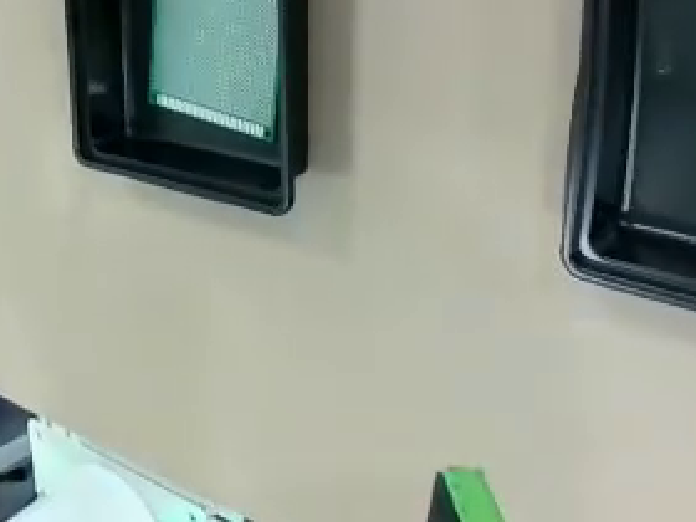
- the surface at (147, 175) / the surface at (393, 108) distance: 0.122 m
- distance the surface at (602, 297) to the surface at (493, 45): 0.102 m
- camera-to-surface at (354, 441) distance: 0.418 m
